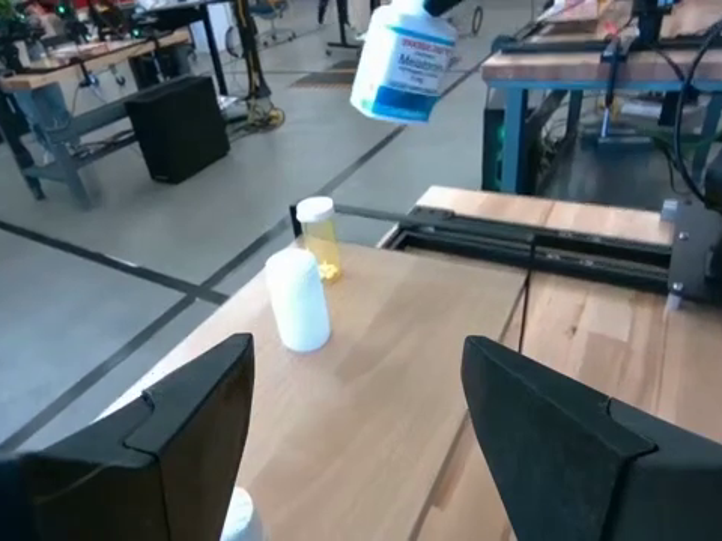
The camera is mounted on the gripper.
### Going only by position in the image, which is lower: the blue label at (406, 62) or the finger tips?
the finger tips

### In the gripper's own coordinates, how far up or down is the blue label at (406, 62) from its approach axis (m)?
up by 0.074 m

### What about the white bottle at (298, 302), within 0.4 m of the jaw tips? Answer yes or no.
yes

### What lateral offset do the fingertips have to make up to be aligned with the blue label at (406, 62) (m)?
right by 0.034 m

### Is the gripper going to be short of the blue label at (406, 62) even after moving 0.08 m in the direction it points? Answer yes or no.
yes

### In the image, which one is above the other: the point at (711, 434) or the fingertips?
the fingertips

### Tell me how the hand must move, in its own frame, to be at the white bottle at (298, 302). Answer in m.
left by 0.026 m, then down by 0.062 m, then forward by 0.175 m

